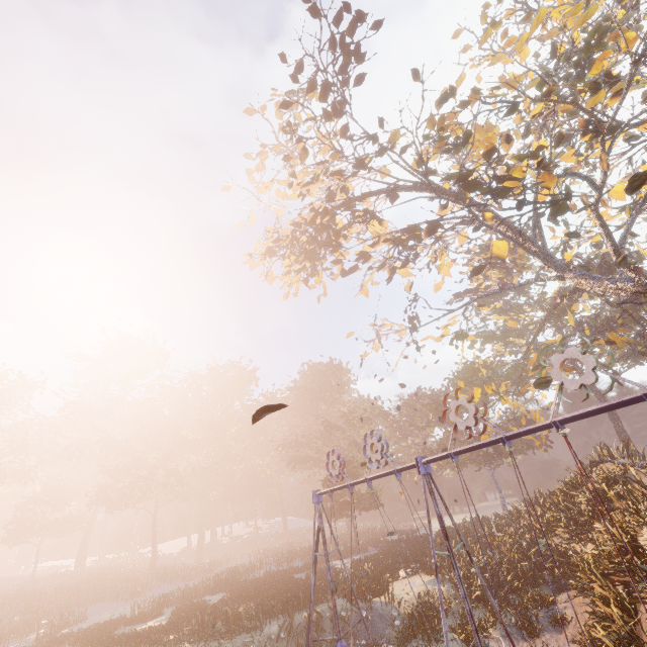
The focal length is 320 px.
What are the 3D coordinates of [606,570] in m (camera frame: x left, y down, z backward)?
(-9.89, 8.66, -11.33)

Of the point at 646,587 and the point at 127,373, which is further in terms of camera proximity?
the point at 127,373

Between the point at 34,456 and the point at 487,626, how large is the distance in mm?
66298

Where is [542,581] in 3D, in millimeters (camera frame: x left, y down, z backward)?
(-10598, 12507, -15664)

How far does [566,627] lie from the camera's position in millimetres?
12367

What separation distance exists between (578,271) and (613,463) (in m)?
11.4

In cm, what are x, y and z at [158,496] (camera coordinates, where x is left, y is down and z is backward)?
(2668, 2799, -5222)

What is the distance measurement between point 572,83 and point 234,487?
8862 centimetres

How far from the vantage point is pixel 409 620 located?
14.7m

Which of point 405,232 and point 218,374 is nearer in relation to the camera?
point 405,232

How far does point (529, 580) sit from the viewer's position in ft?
51.8

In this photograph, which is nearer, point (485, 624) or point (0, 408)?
point (485, 624)

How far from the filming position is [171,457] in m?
50.7

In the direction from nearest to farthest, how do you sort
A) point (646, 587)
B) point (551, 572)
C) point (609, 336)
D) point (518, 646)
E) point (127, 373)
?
point (646, 587) < point (518, 646) < point (551, 572) < point (609, 336) < point (127, 373)

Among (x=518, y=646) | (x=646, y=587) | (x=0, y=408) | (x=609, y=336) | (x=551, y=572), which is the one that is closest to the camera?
(x=646, y=587)

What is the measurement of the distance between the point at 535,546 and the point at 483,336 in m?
21.4

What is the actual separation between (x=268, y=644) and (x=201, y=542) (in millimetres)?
51161

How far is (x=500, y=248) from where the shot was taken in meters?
14.7

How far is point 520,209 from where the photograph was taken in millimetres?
10695

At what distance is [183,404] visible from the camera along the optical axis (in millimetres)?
61969

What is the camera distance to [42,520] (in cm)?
5153

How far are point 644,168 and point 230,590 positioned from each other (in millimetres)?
40137

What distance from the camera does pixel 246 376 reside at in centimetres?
7119
